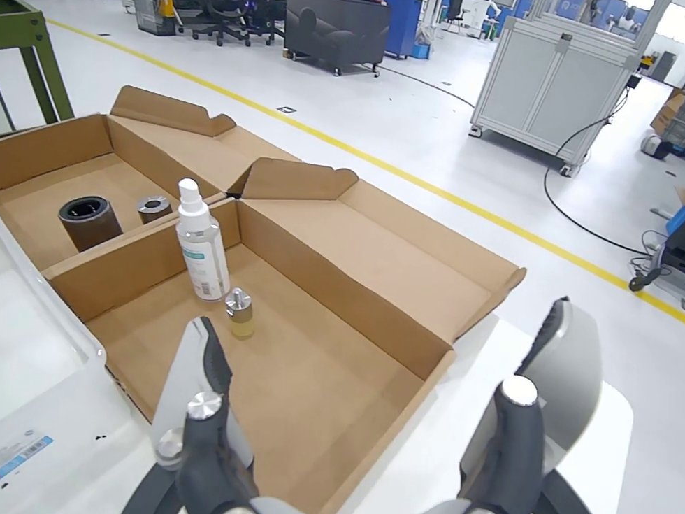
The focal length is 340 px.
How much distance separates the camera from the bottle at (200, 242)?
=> 0.326 metres
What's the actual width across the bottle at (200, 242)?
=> 0.040 metres
